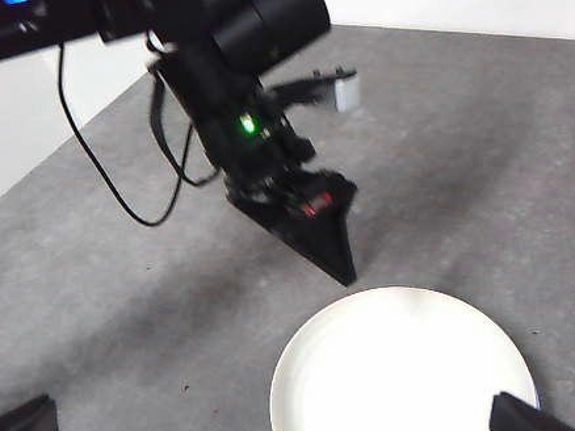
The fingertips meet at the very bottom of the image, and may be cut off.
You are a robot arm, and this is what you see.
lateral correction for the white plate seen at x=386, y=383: Right
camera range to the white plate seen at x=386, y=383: 19.5 inches
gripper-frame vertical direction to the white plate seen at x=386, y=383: Down
